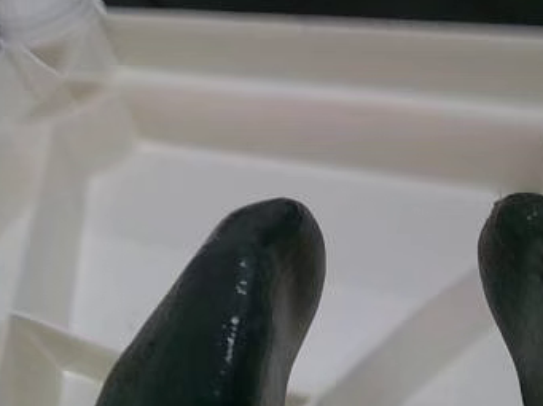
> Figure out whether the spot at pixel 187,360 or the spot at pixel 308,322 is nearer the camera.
the spot at pixel 187,360
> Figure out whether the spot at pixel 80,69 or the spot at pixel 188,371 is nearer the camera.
the spot at pixel 188,371
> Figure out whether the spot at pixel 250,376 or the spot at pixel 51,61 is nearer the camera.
the spot at pixel 250,376
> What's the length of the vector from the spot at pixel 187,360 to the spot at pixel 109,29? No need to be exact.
27 cm
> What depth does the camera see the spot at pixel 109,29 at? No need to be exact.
30 cm
